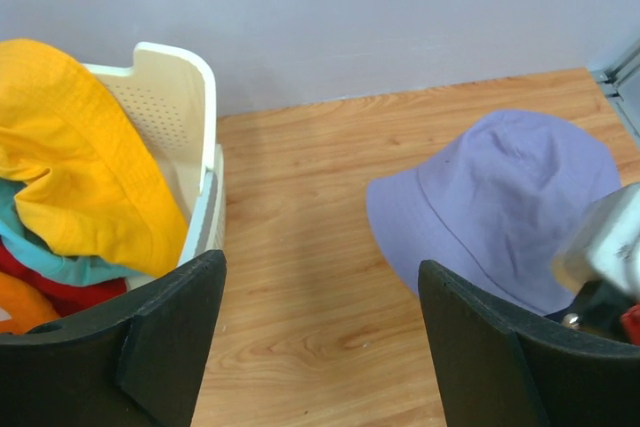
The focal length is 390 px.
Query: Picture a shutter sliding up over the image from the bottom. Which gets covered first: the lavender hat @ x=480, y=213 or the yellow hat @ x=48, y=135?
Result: the lavender hat
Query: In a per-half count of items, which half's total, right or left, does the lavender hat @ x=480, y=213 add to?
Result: right
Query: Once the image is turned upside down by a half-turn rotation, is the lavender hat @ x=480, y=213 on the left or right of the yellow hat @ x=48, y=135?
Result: left
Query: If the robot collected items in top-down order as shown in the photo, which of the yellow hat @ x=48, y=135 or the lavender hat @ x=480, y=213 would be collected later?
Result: the lavender hat
